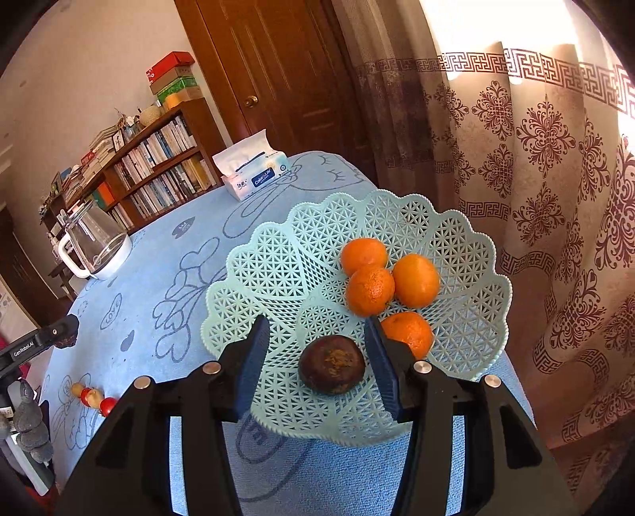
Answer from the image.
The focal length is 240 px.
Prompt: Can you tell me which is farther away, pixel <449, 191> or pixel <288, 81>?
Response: Pixel <288, 81>, it's more distant.

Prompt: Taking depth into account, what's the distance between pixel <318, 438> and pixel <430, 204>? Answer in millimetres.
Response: Best guess: 198 mm.

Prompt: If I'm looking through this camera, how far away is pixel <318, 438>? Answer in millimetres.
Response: I'd say 92 mm.

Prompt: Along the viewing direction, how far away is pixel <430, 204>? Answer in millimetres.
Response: Its depth is about 198 mm.

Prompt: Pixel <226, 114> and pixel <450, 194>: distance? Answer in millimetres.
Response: They're about 1239 mm apart.

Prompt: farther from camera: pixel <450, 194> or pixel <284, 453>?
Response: Pixel <450, 194>, I'd say.

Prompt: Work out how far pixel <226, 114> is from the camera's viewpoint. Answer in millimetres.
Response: Looks like 1166 mm.

